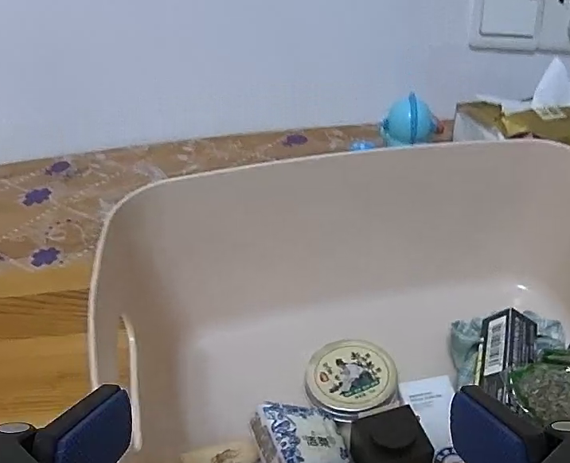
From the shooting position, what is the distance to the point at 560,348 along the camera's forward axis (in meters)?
0.29

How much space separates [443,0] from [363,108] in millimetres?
147

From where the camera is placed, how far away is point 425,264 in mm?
392

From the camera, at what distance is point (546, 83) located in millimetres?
533

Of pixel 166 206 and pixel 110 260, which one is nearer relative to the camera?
pixel 110 260

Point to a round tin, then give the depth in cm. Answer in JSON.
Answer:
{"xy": [352, 376], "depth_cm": 32.9}

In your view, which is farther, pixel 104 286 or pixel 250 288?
pixel 250 288

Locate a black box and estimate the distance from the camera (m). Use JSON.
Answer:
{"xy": [507, 350], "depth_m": 0.300}

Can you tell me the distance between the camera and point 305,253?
1.205 ft

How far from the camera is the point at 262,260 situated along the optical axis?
363mm

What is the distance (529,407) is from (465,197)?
0.488 ft

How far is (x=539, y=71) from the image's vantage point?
2.082 ft

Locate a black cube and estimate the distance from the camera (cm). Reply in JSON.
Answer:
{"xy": [390, 445], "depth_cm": 25.9}

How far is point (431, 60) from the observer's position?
2.011 feet

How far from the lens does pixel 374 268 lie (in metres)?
0.39

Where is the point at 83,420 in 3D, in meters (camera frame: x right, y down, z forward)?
(-0.042, 0.039, 0.114)

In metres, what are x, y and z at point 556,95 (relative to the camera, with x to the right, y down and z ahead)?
(0.266, -0.136, 0.533)

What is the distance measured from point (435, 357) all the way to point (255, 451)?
13.7cm

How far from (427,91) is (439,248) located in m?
0.30

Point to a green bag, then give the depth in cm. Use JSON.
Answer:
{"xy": [565, 390], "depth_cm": 26.2}

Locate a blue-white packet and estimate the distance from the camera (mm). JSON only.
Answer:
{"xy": [304, 445], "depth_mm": 271}

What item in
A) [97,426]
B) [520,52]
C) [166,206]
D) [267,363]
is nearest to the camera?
[97,426]
